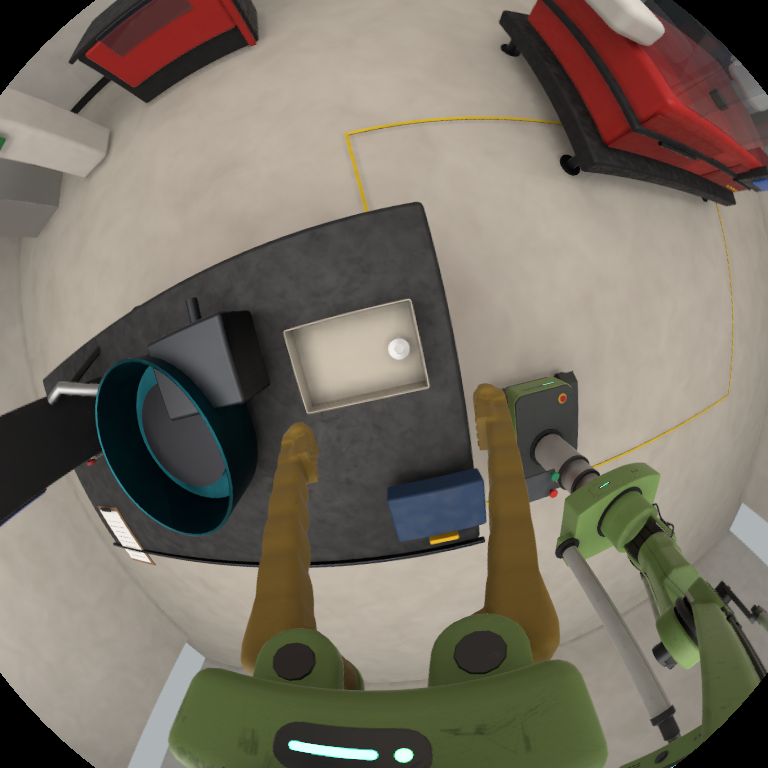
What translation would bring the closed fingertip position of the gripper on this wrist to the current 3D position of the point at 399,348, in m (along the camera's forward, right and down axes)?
(0.423, 0.026, -0.096)

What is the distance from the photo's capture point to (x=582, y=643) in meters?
2.164

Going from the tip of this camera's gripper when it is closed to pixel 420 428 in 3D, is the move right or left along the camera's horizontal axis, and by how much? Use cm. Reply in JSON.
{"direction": "right", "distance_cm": 7.7}

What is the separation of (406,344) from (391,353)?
0.036 m

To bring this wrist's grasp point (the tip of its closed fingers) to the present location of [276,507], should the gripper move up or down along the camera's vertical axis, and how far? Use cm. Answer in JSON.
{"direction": "down", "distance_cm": 2.3}

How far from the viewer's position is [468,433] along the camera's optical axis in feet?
2.144

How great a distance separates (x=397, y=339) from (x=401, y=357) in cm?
3.8

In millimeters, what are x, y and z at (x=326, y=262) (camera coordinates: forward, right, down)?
(559, -120, -253)

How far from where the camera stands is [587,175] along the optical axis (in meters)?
1.076

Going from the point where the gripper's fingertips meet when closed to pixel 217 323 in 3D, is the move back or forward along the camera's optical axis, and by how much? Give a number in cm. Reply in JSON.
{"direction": "forward", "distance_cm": 28.5}

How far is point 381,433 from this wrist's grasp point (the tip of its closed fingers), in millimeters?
489

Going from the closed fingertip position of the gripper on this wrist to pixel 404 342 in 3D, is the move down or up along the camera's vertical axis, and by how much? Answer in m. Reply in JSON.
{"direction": "up", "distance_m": 0.108}

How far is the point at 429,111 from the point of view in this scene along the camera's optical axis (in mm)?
1037

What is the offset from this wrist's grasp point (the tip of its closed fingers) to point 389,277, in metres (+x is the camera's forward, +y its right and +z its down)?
(0.394, 0.006, -0.241)

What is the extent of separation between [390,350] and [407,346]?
0.036 m

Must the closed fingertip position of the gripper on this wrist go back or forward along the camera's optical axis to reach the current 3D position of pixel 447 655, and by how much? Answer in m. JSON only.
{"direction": "back", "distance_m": 0.138}

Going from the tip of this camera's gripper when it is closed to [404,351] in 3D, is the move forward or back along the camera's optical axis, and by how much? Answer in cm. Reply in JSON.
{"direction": "forward", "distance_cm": 41.9}

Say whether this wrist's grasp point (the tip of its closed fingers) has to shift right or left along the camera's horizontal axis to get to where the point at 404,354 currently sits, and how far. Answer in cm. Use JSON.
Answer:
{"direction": "right", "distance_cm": 3.7}

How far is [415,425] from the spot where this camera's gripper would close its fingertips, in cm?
48.4

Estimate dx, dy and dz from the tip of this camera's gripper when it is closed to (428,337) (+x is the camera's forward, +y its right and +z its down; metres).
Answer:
(0.424, 0.088, -0.120)
